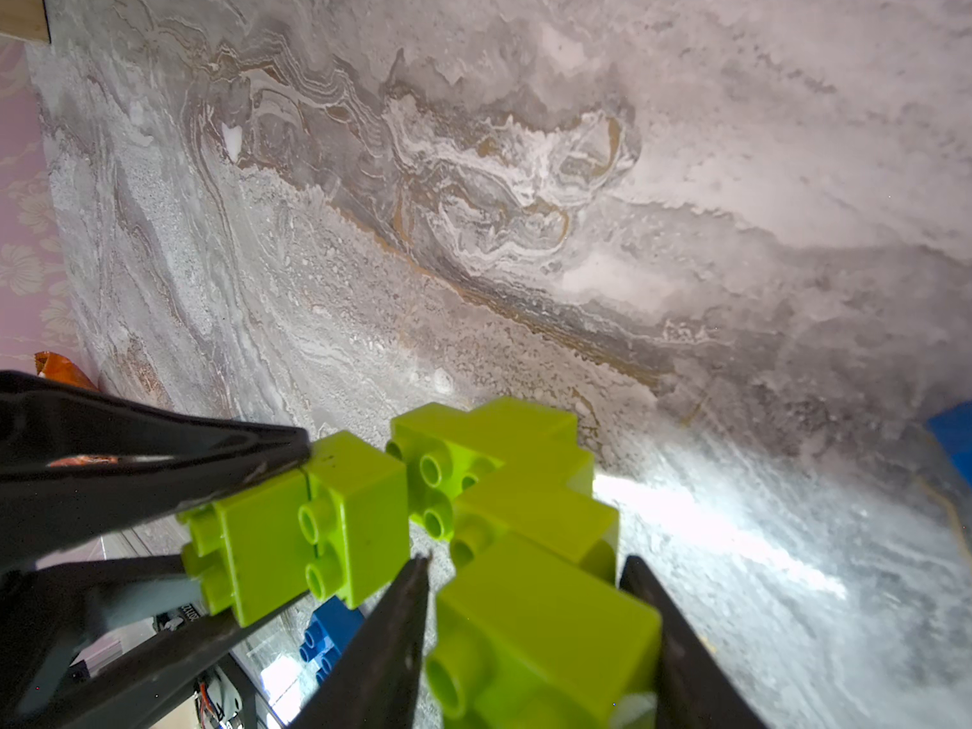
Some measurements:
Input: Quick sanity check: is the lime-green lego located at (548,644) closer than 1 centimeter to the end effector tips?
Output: no
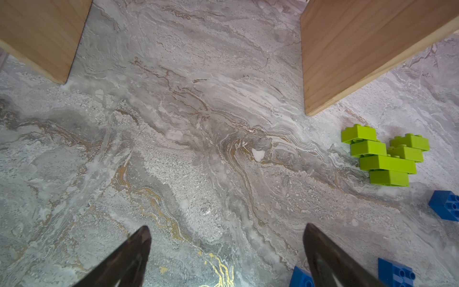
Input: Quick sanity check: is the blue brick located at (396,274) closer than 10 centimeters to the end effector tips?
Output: no
